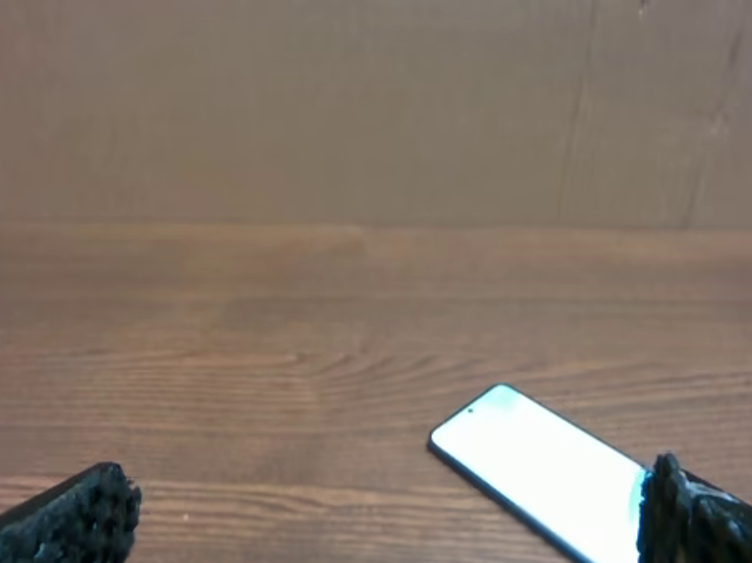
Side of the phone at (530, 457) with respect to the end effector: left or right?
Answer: right
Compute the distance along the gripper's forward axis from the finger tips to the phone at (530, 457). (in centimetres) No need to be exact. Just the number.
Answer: 17
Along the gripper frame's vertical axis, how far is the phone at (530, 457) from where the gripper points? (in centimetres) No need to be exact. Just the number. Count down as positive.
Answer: 15
